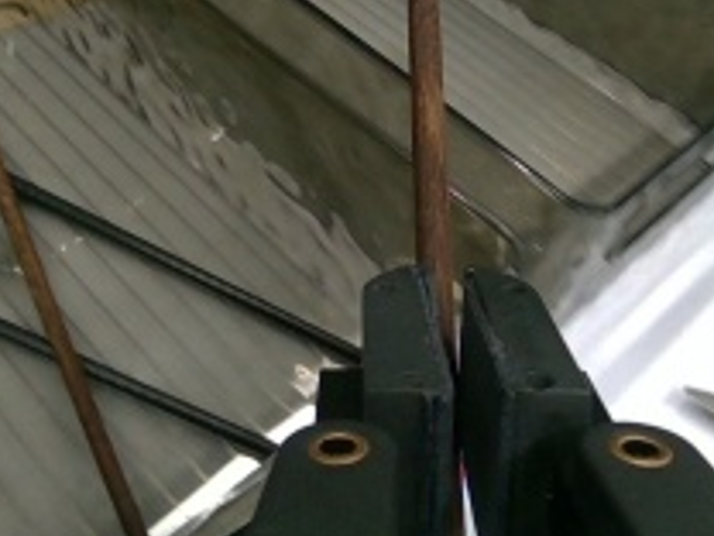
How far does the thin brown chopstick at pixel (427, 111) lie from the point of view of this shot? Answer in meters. 0.122 meters
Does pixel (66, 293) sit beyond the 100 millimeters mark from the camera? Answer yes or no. yes
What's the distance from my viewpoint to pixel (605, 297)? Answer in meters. 0.266 meters
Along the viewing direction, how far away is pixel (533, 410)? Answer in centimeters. 7.6 centimeters
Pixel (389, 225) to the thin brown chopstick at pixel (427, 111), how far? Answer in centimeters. 8.4 centimeters
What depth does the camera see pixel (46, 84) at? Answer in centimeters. 29.3 centimeters
